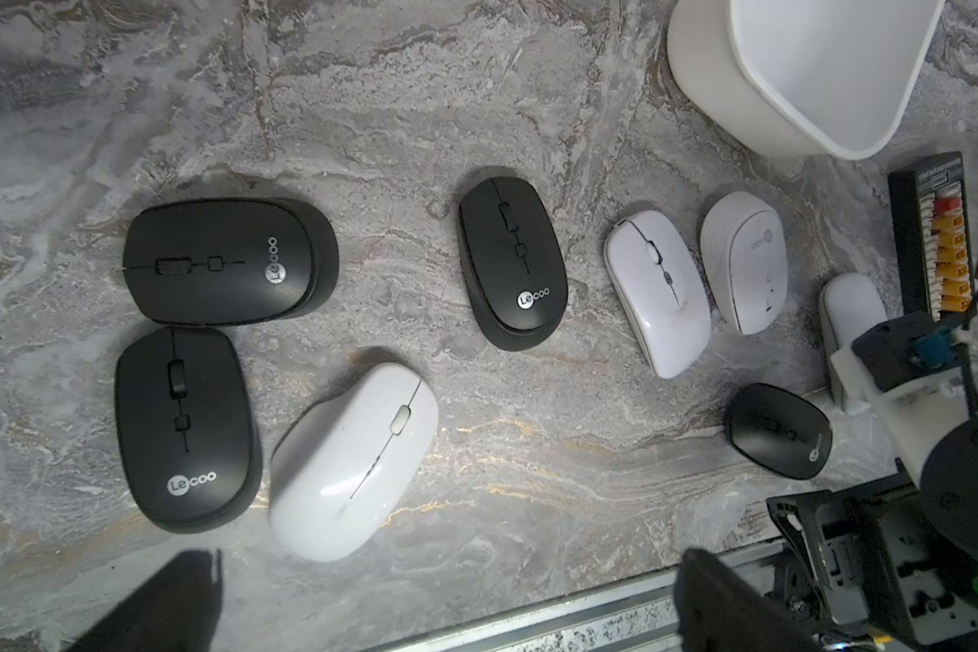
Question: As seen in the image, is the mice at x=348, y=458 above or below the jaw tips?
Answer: Above.

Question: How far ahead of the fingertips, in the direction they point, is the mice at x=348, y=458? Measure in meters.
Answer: 0.130 meters.

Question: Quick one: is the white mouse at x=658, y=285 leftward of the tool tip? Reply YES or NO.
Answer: NO.

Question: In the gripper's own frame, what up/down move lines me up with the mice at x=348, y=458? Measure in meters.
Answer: Down: 0.092 meters.

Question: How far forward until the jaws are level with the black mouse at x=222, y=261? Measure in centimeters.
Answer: 15.0 centimeters.

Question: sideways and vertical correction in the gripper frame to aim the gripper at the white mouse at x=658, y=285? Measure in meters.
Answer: Right: 0.136 meters, down: 0.043 meters.

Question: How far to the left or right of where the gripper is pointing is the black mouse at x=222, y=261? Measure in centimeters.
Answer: Left: 10.5 centimeters.

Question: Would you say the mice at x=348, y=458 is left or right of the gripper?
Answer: Left.

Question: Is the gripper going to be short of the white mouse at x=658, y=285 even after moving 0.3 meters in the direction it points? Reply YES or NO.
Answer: NO.

